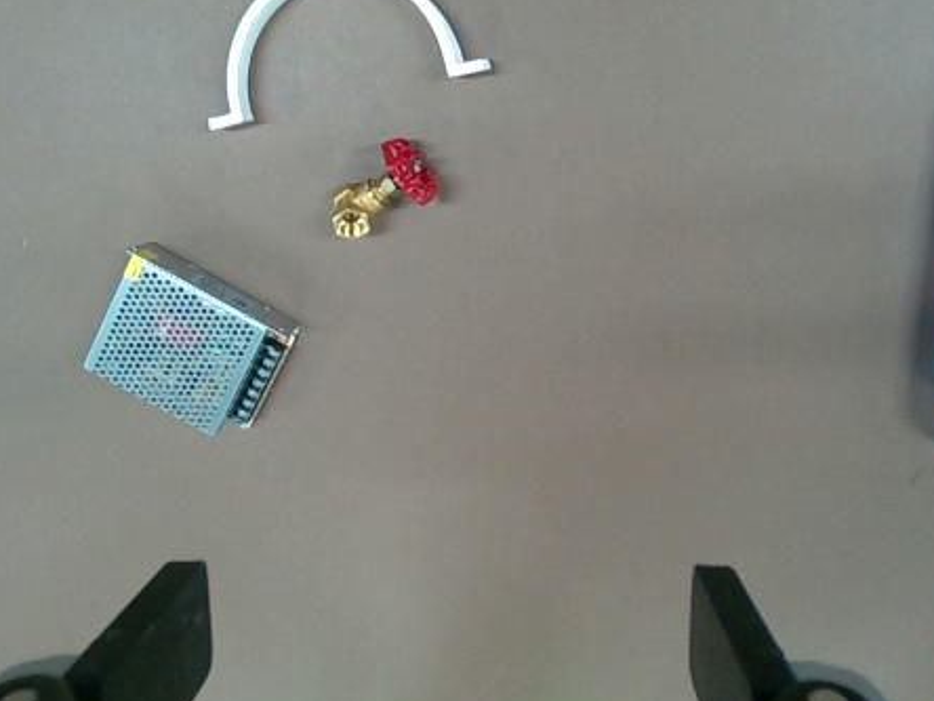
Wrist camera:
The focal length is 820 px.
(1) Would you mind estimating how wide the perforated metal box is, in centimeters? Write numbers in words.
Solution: thirteen centimetres
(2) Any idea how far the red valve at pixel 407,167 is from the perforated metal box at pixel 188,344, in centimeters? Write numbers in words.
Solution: twenty-one centimetres
